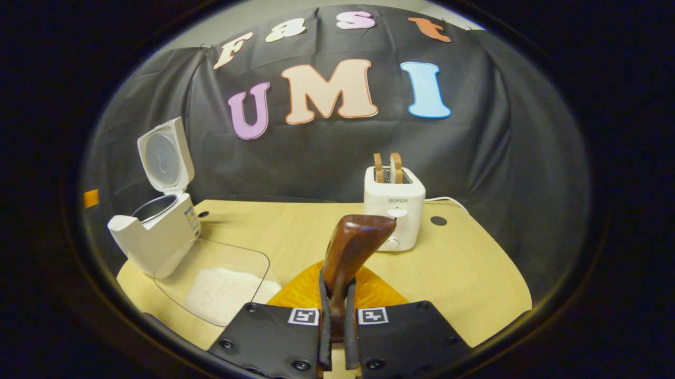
Which sits further from the lens, the wooden spoon at pixel 350,252 or the white toaster at pixel 394,202?
Answer: The white toaster
Can you tell how far the spot at 403,283 is from the camera in meters?
Answer: 0.256 meters
depth from camera for the spot at 260,297
(Unit: meters)
Answer: 0.229 meters
Estimate depth: the spot at 405,95. (Unit: meters)
Answer: 0.497 meters
What's the z-distance of the spot at 342,76 from the camera in meters?
Answer: 0.510 meters
Find the real distance, not the image one, between the white toaster at pixel 394,202 and the wooden spoon at pixel 350,252. (Unit: meters)
Answer: 0.228 meters
how far away is the spot at 277,182 from the camera in this shot
(Unit: meters)
Answer: 0.731 meters
